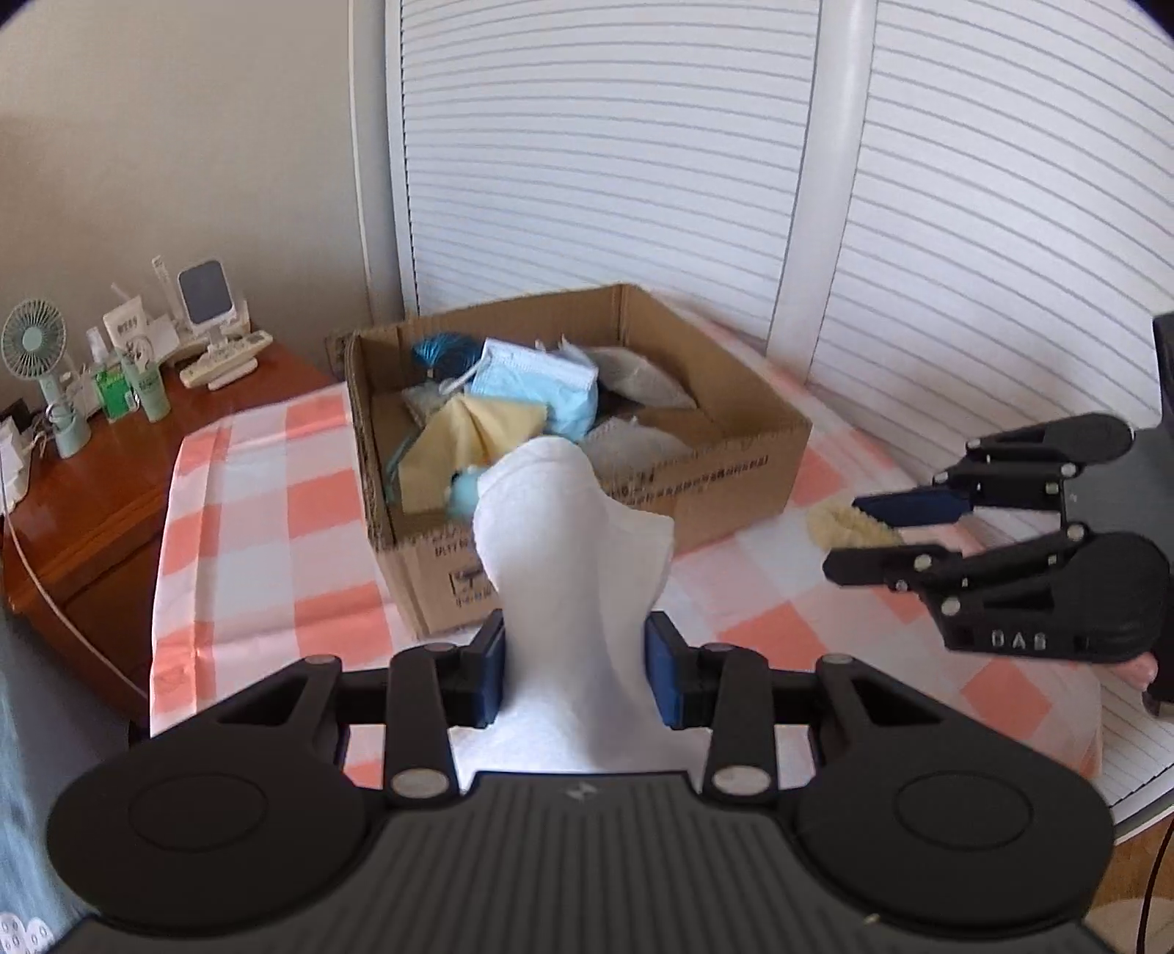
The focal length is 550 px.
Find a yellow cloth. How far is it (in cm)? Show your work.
Pixel: (470, 432)
Opposite edges: (400, 490), (513, 401)
Span in pixels = sqrt((513 - 400)^2 + (490 - 401)^2) = 144 px
Real span: about 9.5 cm
Distance from the camera = focal length * real span / span in pixels = 550 * 9.5 / 144 = 36.3 cm
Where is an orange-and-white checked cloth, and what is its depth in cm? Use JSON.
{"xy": [271, 577], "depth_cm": 30.7}
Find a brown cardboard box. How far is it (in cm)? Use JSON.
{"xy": [446, 574], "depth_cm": 25.2}
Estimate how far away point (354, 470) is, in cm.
38.7
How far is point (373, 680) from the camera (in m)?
0.09
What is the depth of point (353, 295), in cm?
96.5
